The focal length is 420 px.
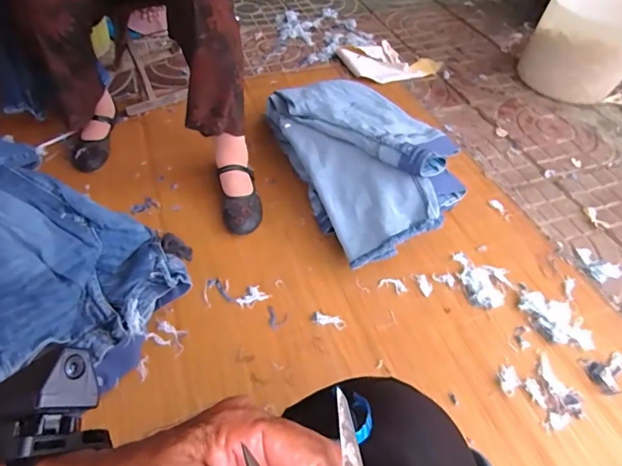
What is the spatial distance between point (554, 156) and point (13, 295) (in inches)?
50.57

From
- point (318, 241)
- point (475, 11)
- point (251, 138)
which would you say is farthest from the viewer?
point (475, 11)

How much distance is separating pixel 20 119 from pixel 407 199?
1091 mm

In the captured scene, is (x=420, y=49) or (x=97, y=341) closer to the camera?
(x=97, y=341)

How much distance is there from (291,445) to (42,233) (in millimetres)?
705

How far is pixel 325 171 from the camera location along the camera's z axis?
35.01 inches

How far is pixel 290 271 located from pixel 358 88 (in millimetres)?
542

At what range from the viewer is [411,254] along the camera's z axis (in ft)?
2.94

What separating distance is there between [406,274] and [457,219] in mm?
200

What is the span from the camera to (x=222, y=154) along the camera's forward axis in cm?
89.5

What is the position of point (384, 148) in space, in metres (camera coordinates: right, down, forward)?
(0.145, -0.177, 0.863)

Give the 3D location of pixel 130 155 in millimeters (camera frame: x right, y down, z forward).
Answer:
(-498, -215, 1079)

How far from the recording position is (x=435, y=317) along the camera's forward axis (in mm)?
823

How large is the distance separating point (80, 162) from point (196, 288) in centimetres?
52.0

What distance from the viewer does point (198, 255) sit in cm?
85.5

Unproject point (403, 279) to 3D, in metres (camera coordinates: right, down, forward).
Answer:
(0.171, 0.083, 0.861)

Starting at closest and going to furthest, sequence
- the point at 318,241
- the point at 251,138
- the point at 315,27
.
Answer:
1. the point at 318,241
2. the point at 251,138
3. the point at 315,27

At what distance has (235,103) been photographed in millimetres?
846

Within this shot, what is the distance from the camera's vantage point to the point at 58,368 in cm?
20.5

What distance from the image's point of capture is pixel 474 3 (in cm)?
192.7

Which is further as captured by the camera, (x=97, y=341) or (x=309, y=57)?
(x=309, y=57)

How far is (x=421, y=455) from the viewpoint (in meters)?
0.28

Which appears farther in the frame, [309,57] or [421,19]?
[421,19]
